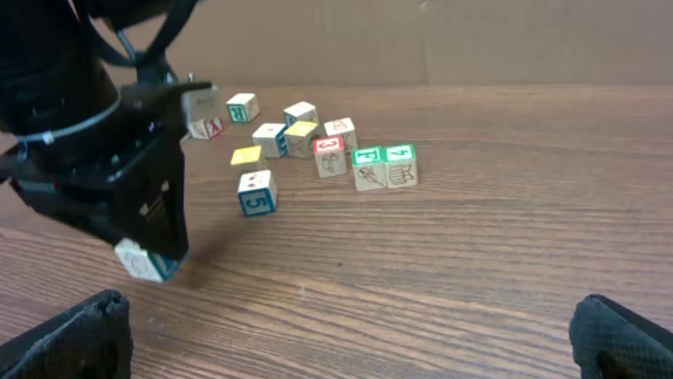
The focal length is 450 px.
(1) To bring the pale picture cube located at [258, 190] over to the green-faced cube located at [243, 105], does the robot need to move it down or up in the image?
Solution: up
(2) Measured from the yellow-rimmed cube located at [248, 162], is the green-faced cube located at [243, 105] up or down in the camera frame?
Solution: up
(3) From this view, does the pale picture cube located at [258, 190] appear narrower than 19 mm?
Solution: Nope
